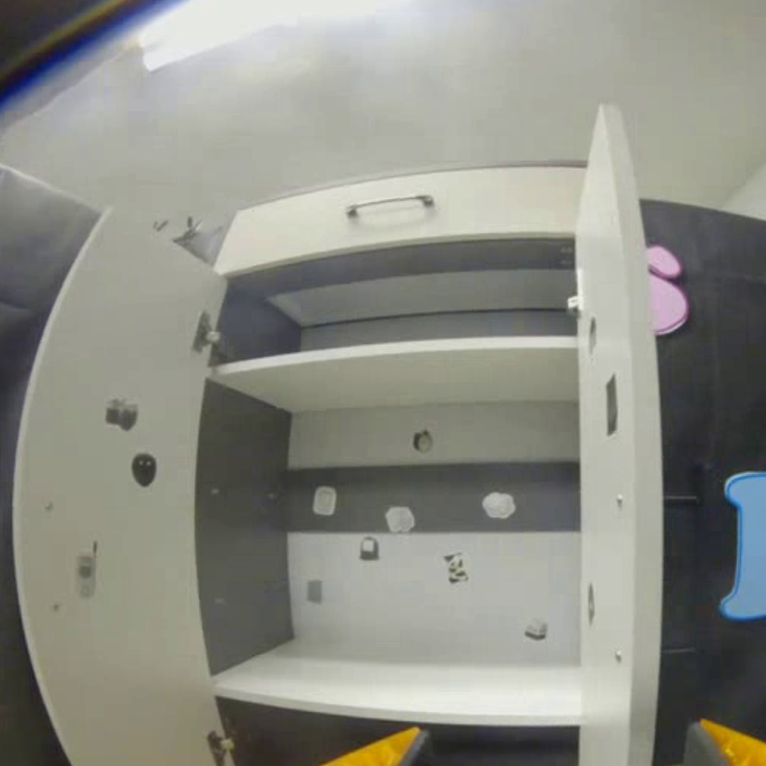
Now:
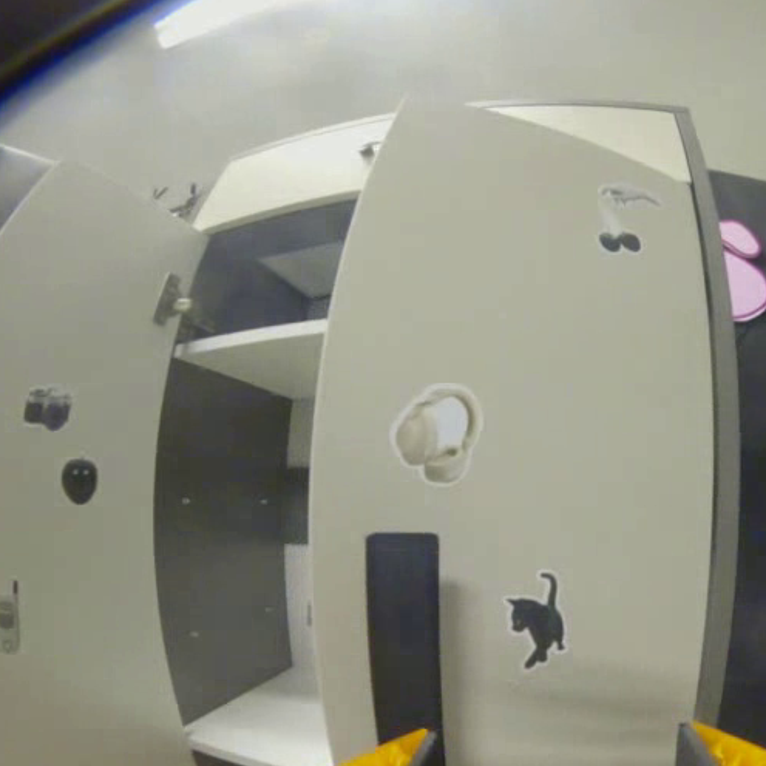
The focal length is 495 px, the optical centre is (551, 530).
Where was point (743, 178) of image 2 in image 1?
[675, 205]
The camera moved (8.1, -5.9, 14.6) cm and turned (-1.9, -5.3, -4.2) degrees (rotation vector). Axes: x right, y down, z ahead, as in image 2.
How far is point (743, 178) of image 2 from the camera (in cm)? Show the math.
Match in image 1: (675, 205)
Lens distortion: too large to triangulate
Depth ≈ 64.5 cm
